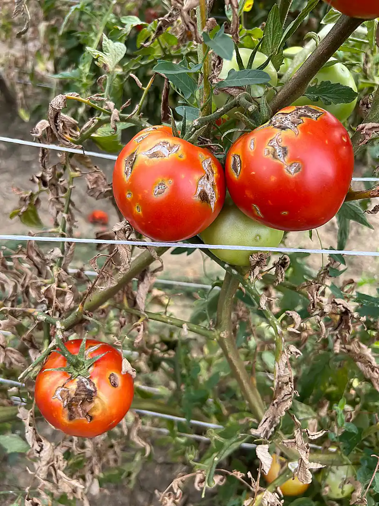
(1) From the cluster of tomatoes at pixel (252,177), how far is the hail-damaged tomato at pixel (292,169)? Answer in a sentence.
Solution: Measured in 3D, the distance from the cluster of tomatoes at pixel (252,177) to the hail-damaged tomato at pixel (292,169) is 2.3 cm.
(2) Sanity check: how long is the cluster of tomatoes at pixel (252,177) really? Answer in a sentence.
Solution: The maximum extent of the cluster of tomatoes at pixel (252,177) is roughly 13.9 cm.
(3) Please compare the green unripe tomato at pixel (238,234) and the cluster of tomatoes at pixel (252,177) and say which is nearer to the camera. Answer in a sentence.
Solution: Comparing the green unripe tomato at pixel (238,234) and the cluster of tomatoes at pixel (252,177), the smaller distance from the camera belongs to the cluster of tomatoes.
